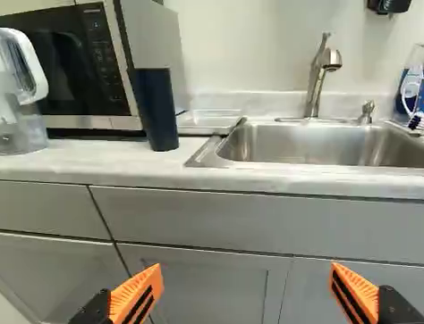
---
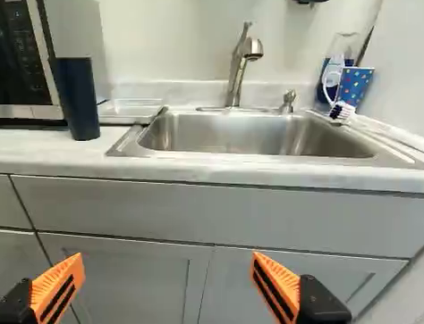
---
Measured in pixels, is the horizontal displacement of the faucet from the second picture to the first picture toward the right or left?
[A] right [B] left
[A] right
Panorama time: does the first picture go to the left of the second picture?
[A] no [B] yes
[B] yes
